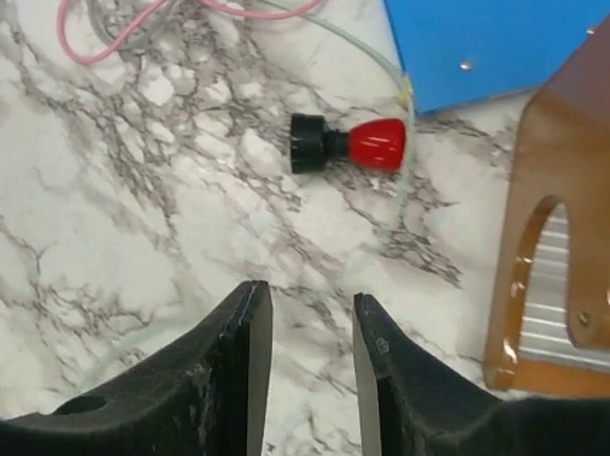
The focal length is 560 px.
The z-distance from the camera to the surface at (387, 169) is 0.36 m.
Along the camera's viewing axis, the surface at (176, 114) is 0.41 m out.
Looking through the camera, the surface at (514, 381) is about 0.34 m away.
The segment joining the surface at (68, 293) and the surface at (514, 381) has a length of 0.31 m.
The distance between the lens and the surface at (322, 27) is 0.40 m.
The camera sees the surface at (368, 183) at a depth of 0.39 m.
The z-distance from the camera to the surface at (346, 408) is 0.38 m.
